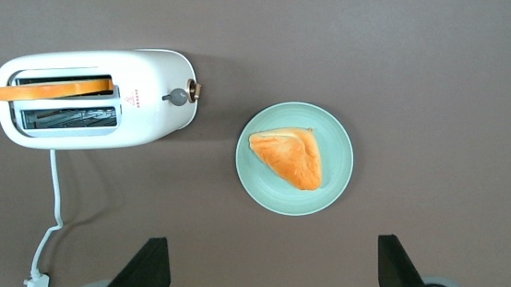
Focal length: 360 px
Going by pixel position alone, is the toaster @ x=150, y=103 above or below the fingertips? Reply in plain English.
In the shot, the toaster @ x=150, y=103 is above the fingertips.
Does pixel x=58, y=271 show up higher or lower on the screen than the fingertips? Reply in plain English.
Pixel x=58, y=271 is lower in the image.
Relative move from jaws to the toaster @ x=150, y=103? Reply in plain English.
Looks like 0.182 m to the left, 0.024 m up and 0.303 m forward.
